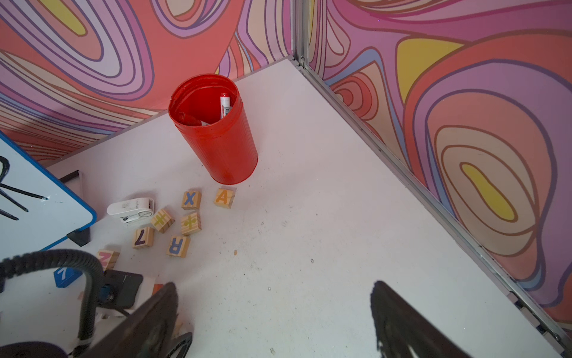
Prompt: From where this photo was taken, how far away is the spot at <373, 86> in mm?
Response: 419

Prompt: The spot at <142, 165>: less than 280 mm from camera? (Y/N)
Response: N

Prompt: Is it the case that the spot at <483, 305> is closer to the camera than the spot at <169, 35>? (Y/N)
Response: Y

